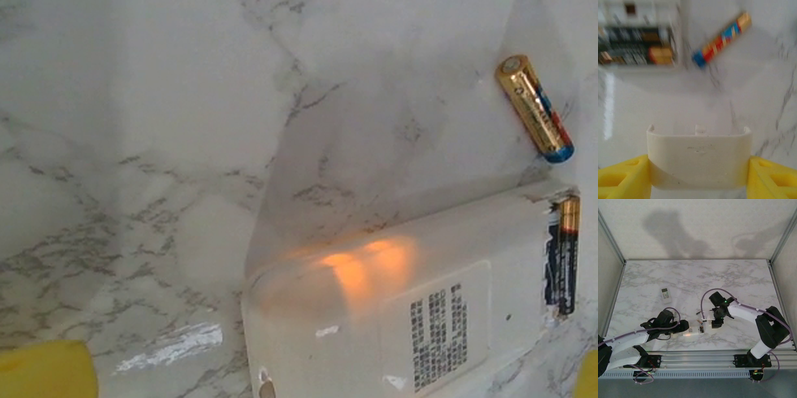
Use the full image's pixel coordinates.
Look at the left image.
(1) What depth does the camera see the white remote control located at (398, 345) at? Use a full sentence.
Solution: Relative to the camera, the white remote control located at (398, 345) sits at a depth of 0.124 meters.
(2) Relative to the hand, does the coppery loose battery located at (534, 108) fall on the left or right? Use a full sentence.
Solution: Compared with the jaws, the coppery loose battery located at (534, 108) is off to the right.
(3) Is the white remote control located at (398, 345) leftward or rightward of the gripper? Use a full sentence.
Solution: With the gripper as reference, the white remote control located at (398, 345) sits to the right.
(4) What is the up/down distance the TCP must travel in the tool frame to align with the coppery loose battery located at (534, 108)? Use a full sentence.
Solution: Looking through the wrist camera, the vertical separation between the gripper's forward line and the coppery loose battery located at (534, 108) is 0.023 meters up.
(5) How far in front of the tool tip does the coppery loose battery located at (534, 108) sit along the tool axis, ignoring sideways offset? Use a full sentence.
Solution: The approach depth from the fingertips to the coppery loose battery located at (534, 108) is about 0.088 meters.
